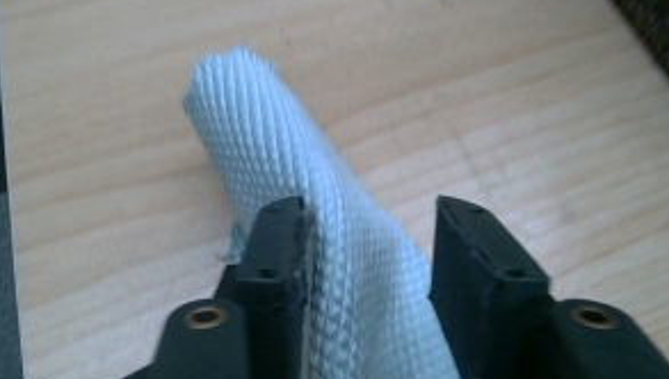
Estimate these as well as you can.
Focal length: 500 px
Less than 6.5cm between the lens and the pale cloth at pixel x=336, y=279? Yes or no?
No.
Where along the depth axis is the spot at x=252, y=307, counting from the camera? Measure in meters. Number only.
0.071
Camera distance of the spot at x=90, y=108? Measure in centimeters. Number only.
17.3
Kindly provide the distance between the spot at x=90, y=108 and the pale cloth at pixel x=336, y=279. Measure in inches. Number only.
5.0
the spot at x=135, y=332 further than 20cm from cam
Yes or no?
No.
